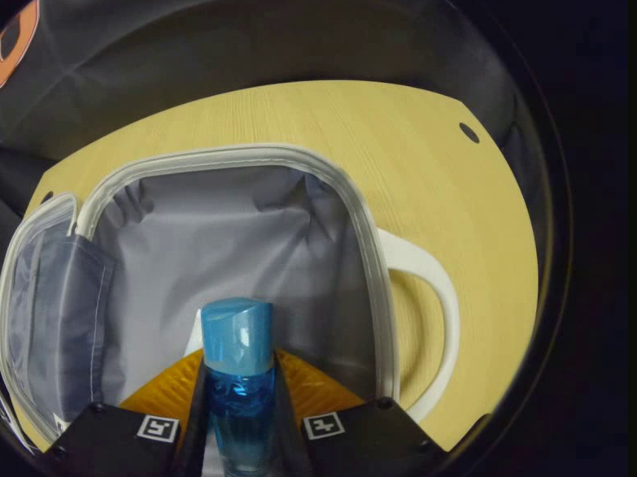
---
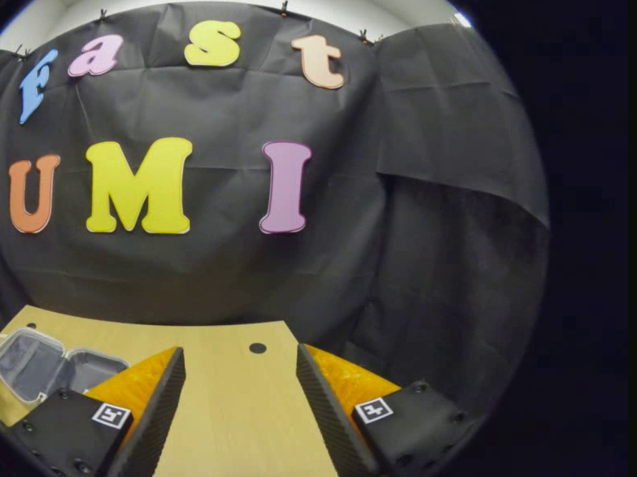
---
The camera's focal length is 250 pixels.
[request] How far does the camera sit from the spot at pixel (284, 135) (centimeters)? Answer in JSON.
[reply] {"result_cm": 69.2}
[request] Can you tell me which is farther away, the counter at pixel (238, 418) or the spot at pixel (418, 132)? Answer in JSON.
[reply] {"result": "spot at pixel (418, 132)"}
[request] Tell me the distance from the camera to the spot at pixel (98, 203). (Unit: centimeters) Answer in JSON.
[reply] {"result_cm": 48.2}
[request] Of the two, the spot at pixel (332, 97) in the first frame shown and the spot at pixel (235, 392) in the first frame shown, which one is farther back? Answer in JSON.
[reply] {"result": "spot at pixel (332, 97) in the first frame shown"}
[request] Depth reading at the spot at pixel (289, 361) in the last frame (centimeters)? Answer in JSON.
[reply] {"result_cm": 60.4}
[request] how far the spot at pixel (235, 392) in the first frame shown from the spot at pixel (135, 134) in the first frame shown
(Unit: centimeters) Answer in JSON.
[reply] {"result_cm": 49.6}
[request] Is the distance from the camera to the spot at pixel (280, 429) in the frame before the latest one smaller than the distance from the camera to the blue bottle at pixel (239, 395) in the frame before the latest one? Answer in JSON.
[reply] {"result": true}
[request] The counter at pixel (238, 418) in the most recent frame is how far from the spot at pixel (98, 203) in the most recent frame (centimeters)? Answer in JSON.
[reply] {"result_cm": 74.8}
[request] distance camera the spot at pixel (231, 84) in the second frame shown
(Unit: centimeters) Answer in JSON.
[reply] {"result_cm": 57.4}
